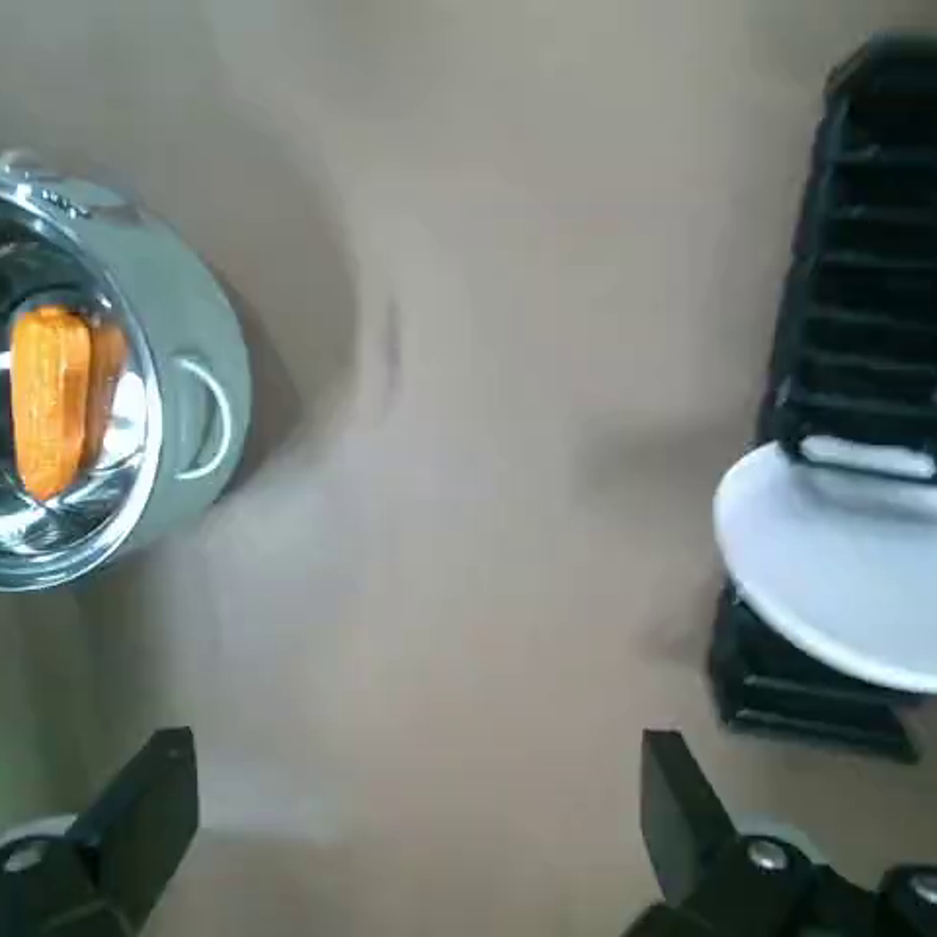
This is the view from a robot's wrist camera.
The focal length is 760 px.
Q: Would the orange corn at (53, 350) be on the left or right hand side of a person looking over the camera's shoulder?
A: left
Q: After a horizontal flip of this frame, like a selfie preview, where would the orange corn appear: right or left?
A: right
